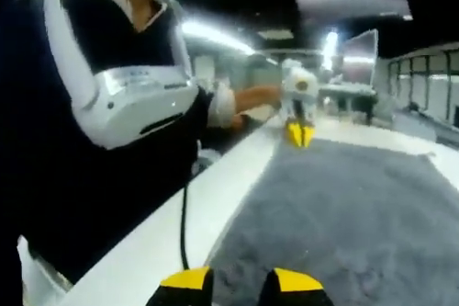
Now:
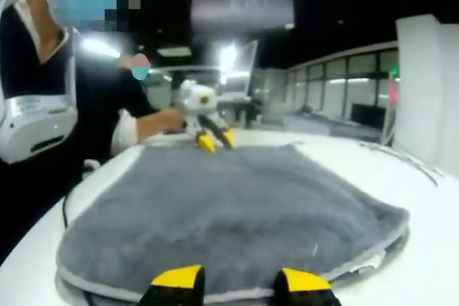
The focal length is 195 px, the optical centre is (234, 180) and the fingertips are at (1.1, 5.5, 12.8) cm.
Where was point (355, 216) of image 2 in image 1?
out of view
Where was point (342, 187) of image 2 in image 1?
out of view
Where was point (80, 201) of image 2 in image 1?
[204, 199]
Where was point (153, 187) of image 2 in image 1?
[308, 194]
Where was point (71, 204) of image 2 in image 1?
[190, 200]
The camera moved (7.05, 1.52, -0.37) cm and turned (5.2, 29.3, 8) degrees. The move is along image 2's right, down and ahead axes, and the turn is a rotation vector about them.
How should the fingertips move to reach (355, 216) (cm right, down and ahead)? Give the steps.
Match in image 1: out of view, so can't triangulate
Estimated depth ≈ 17.0 cm
Right of the camera ≈ 12.4 cm
Down from the camera ≈ 3.7 cm
From the fingertips = (right, down, depth) - fingertips = (12.4, 3.7, 17.0) - (1.1, 5.5, 12.8) = (11.3, -1.8, 4.2) cm
Would closing now pinch that exact spot? no
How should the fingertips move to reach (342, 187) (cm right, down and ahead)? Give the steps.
Match in image 1: out of view, so can't triangulate
Estimated depth ≈ 23.3 cm
Right of the camera ≈ 14.5 cm
Down from the camera ≈ 1.0 cm
From the fingertips = (right, down, depth) - fingertips = (14.5, 1.0, 23.3) - (1.1, 5.5, 12.8) = (13.4, -4.5, 10.5) cm
Would closing now pinch that exact spot? no
